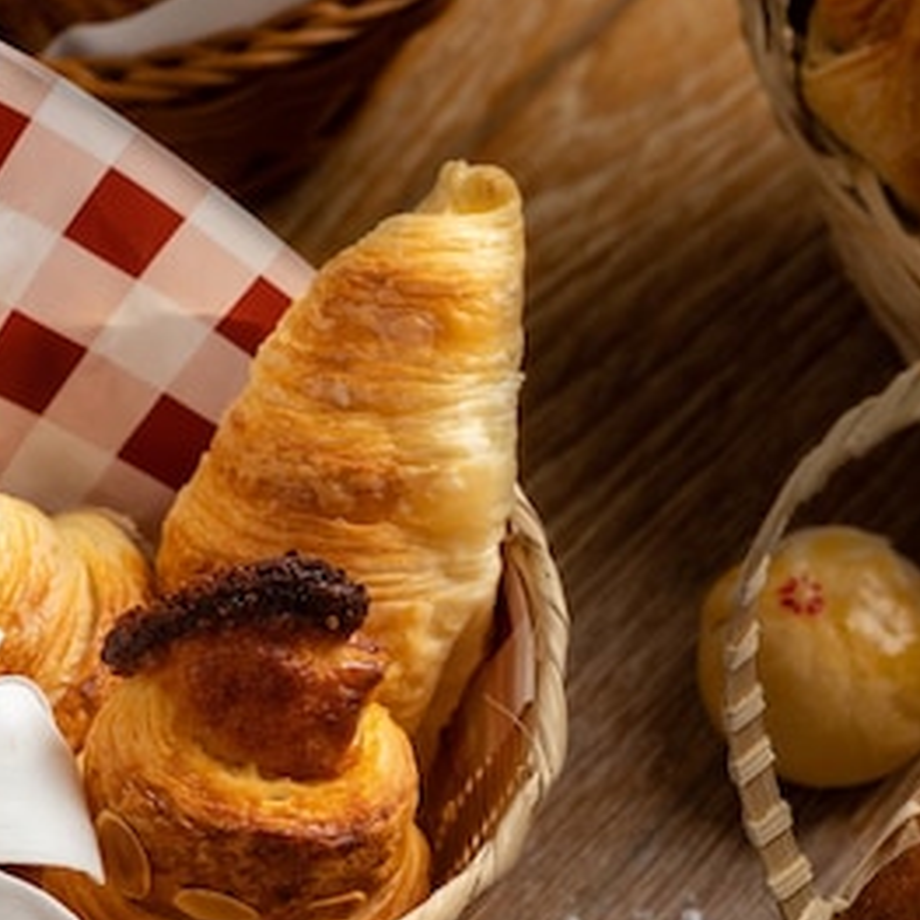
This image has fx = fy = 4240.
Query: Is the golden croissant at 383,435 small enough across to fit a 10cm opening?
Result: yes
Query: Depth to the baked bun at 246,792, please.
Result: about 68.3cm
